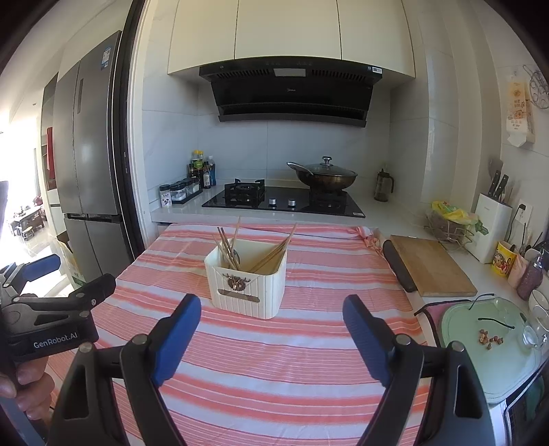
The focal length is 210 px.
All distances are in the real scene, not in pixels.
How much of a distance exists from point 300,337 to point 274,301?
93 millimetres

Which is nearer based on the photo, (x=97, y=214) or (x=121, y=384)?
(x=121, y=384)

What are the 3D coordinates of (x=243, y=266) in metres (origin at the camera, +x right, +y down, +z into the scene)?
(-0.070, 0.074, 0.525)

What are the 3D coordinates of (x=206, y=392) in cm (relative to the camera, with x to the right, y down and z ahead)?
(-10.8, 26.2, 27.1)

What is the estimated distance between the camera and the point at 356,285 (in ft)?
1.746

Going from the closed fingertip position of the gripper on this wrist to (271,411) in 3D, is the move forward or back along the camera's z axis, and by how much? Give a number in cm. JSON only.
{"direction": "forward", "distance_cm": 11.9}

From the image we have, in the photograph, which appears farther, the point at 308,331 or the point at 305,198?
the point at 305,198

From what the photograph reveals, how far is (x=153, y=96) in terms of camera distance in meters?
0.722

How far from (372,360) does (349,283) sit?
19.97 inches

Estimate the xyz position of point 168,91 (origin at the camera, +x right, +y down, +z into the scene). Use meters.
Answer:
(-0.543, -0.772, 0.819)

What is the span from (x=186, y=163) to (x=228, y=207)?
1.672 ft

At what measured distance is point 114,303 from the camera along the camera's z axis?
42.8 cm

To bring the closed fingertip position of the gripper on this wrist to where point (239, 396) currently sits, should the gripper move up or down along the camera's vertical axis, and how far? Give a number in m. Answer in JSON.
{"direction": "down", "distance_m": 0.226}

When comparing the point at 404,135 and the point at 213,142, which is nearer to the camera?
the point at 404,135

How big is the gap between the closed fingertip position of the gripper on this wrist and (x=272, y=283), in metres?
0.271

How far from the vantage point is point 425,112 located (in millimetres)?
612

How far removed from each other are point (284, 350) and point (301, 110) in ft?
3.773

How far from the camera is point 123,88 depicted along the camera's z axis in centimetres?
56.3

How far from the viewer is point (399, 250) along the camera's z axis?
56.8 cm

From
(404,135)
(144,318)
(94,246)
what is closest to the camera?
(144,318)

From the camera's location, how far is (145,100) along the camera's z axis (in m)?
0.677

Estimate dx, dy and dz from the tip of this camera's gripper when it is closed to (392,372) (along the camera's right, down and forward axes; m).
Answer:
(0.044, 0.014, -0.072)

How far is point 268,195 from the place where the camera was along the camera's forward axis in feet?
3.662

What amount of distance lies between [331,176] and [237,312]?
0.702 m

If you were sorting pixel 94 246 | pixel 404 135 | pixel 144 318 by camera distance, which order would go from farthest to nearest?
pixel 94 246, pixel 404 135, pixel 144 318

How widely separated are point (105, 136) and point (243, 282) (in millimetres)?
985

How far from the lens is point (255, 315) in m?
0.440
